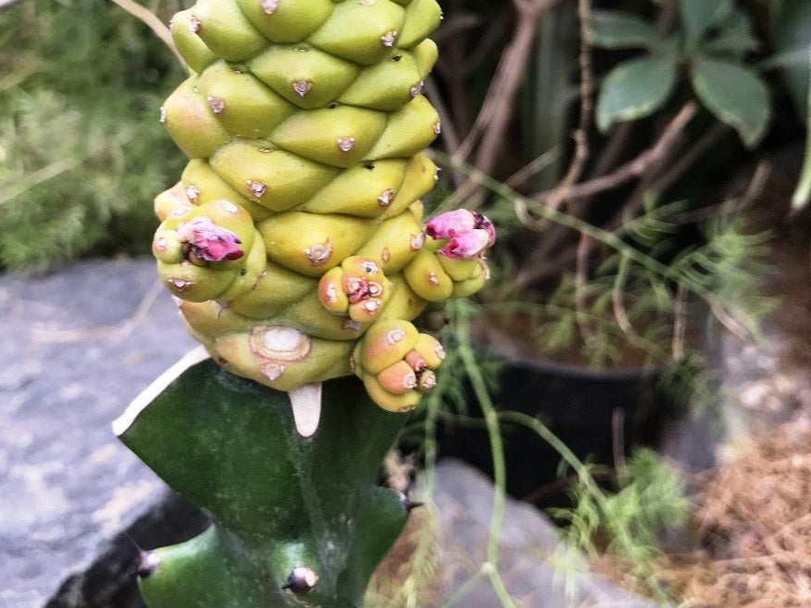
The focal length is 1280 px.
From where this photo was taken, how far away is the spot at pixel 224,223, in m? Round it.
0.44
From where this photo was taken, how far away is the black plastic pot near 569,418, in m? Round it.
0.85
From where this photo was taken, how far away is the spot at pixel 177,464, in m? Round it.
0.50
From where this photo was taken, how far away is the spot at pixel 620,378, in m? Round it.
0.85
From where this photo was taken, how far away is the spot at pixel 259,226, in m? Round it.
0.46
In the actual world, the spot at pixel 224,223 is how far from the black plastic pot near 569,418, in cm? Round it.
48
